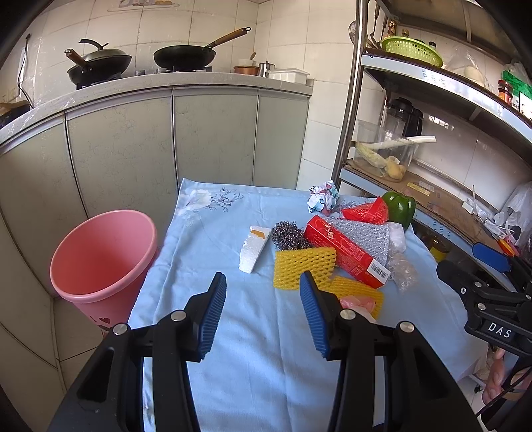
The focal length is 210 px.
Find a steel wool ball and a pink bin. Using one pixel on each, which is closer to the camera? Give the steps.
Steel wool ball: at (287, 236), depth ≈ 27.9 cm
Pink bin: at (99, 256), depth ≈ 33.6 cm
Compare the depths: 27.9 < 33.6
Closer to the camera: steel wool ball
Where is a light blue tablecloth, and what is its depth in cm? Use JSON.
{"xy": [259, 359], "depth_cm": 17.3}
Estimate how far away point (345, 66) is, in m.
0.746
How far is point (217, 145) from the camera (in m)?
0.795
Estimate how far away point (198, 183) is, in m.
0.442
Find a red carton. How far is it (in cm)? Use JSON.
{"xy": [345, 254], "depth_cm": 24.9}
